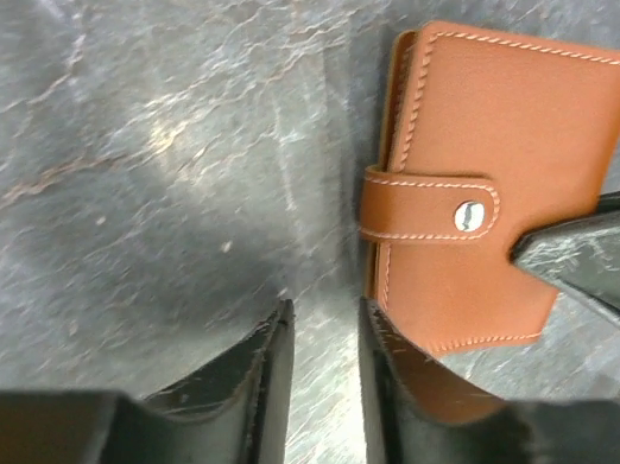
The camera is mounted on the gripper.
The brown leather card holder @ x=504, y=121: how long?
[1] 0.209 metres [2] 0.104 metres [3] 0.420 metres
2
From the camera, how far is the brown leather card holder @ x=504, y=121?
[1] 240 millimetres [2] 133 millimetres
2
